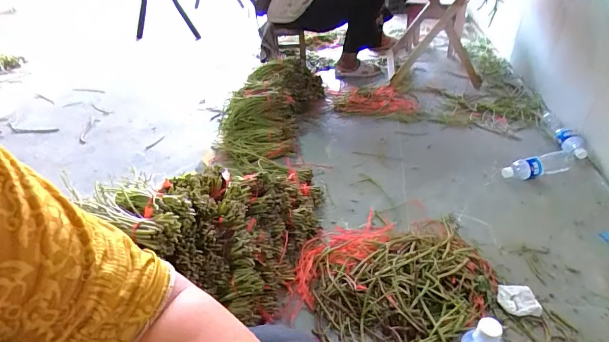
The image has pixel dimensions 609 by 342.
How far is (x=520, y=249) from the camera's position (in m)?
0.99

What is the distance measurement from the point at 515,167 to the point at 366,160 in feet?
1.58

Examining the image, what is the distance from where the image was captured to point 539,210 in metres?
1.17

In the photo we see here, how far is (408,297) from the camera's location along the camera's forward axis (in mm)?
828

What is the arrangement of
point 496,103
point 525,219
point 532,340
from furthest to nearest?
point 496,103
point 525,219
point 532,340

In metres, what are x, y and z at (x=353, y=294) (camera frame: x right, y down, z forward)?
(0.110, 0.280, 0.846)

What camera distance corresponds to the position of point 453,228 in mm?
1029

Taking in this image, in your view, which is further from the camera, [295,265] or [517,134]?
[517,134]

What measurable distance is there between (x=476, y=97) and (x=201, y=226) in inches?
60.83

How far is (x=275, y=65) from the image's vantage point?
1.56 metres

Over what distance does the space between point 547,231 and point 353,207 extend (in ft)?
1.98

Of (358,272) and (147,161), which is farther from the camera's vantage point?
(147,161)

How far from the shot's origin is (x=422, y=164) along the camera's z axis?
1.31 metres

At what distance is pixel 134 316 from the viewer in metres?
0.23

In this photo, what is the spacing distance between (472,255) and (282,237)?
1.559 feet

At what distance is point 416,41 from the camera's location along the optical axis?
7.727 feet

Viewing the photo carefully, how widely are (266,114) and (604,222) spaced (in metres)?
1.16

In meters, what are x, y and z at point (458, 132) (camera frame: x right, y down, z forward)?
(0.609, -0.154, 1.475)

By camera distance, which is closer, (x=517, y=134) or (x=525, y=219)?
(x=525, y=219)

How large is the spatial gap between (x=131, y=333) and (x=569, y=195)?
1348mm

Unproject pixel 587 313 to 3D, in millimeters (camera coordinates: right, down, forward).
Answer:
(625, 315, 822)

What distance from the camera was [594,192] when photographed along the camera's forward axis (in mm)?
1179

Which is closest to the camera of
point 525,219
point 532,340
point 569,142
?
point 532,340
